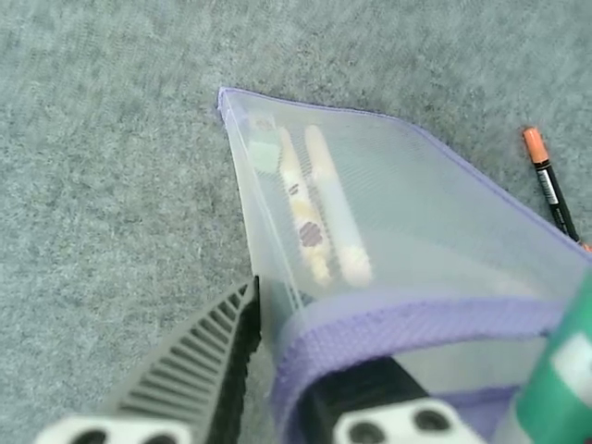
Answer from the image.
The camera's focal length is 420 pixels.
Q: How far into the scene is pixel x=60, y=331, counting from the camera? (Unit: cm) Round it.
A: It's roughly 25 centimeters from the lens.
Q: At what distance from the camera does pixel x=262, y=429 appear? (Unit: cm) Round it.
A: I'd estimate 28 centimeters.
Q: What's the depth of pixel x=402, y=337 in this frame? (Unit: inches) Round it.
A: Roughly 4 inches.
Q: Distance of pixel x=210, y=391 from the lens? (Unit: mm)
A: Looks like 86 millimeters.
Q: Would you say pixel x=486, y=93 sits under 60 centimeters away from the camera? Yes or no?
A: Yes.
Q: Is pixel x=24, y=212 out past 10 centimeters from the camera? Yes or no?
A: Yes.
